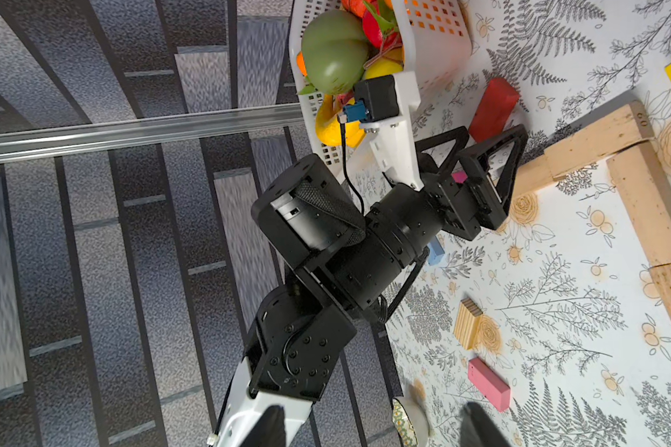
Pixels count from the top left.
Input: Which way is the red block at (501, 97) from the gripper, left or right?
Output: right
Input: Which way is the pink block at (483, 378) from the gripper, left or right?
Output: right
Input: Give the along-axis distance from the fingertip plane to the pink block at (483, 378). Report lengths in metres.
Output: 0.261
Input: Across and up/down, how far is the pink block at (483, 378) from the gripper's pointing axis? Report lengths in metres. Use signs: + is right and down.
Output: (0.141, 0.282)
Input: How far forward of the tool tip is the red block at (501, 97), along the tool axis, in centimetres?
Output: 28.8
